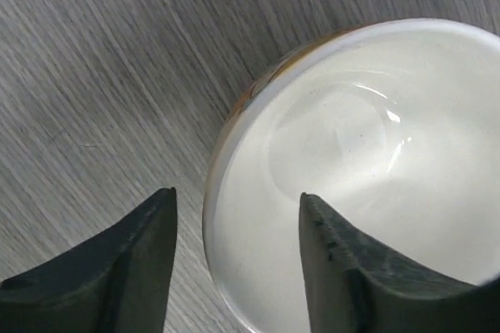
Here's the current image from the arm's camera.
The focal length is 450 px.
Q1. Check whether the end effector's approach axis comes within 3 cm of the white bowl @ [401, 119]. Return a boolean.
A1. false

Q2. How deep is the white bowl relative to the fingertips, in the gripper's pointing direction, in cm? Roughly is fine. Answer in a sentence.
A2. The forward offset of the white bowl from the gripper's fingertips along the approach axis is 4 cm.

